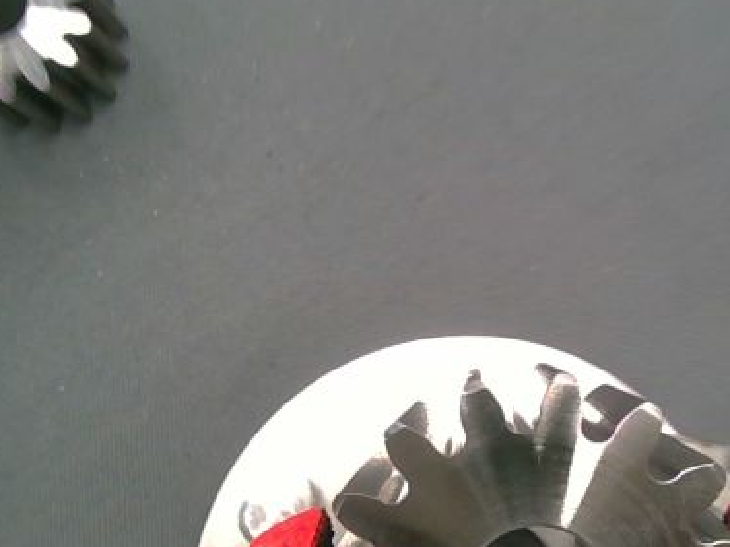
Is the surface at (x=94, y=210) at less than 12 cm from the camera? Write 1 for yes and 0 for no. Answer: 0
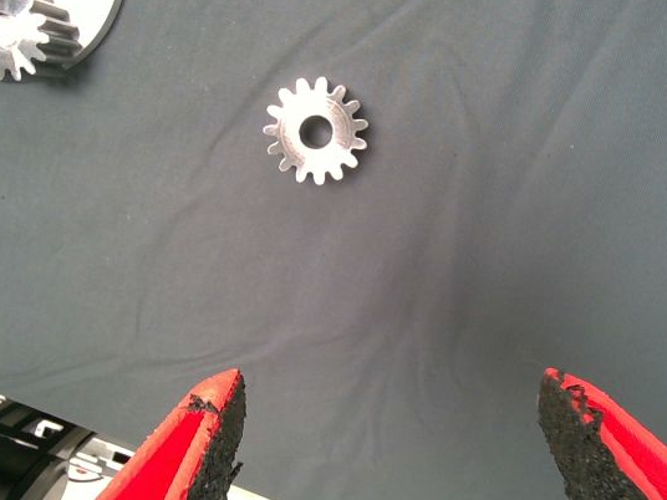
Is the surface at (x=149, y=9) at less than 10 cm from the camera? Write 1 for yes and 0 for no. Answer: 0
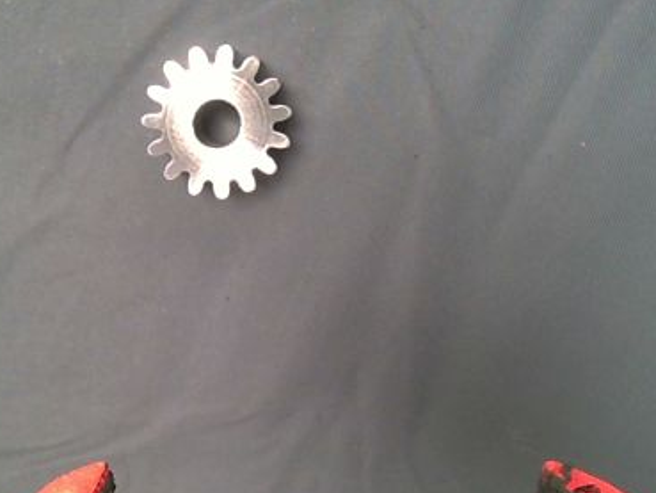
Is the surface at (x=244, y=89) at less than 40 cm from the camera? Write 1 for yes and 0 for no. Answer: 1
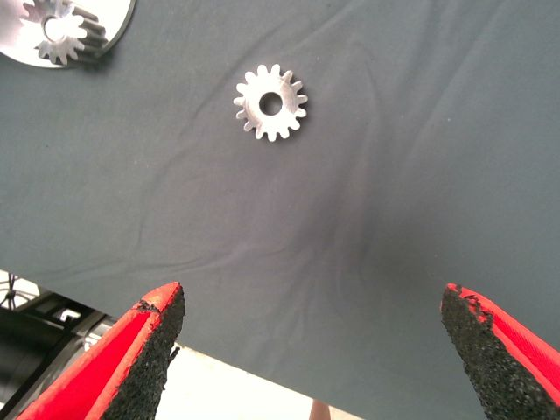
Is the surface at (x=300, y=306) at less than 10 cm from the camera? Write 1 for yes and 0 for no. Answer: 0
